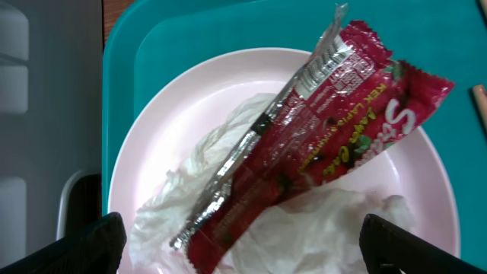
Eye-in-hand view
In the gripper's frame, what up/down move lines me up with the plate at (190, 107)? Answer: up by 22 mm
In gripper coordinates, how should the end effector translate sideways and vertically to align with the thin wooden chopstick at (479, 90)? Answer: right by 126 mm / up by 39 mm
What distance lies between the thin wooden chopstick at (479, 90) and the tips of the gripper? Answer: 144 mm
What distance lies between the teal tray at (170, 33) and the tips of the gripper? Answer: 145 mm
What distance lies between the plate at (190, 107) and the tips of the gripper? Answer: 89 mm
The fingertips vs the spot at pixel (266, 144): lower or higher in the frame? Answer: lower
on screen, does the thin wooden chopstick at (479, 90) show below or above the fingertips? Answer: above
